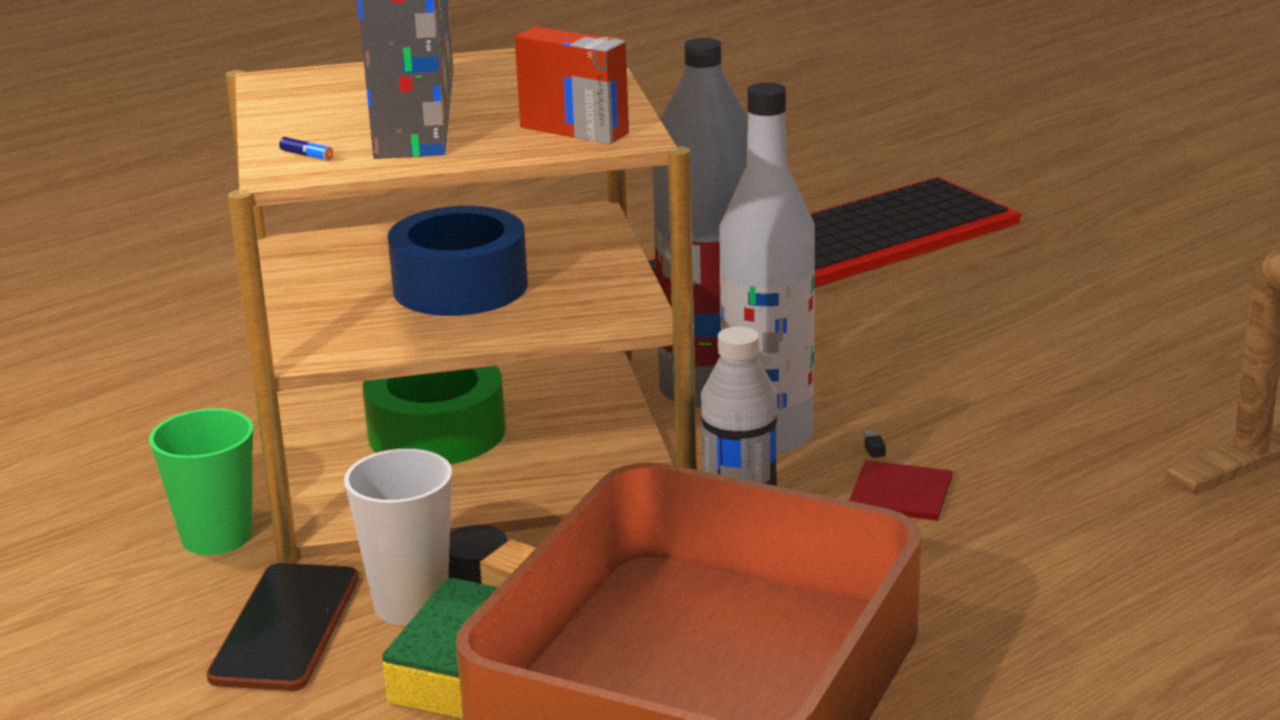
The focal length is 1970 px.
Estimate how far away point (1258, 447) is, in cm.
156.6
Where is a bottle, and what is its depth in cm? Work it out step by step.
Location: (739, 412)
Edge pixels: (739, 327), (739, 477)
Span in the image = 477 - 327 = 150 px
Physical span ≈ 11.3 cm
Depth = focal length · physical span / span in the image = 1970 · 11.3 / 150 = 148.4 cm
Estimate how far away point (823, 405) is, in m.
1.693
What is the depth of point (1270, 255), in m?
1.502
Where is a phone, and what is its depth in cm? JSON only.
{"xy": [283, 627], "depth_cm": 140.2}
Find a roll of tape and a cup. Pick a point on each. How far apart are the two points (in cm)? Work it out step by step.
Roll of tape: at (437, 423), depth ≈ 158.2 cm
Cup: at (402, 527), depth ≈ 136.7 cm
Difference across the image ≈ 6.5 cm
Depth difference = 158.2 - 136.7 = 21.5 cm
Distance = √(difference across the image² + depth difference²) = √(6.5² + 21.5²) = 22.5 cm
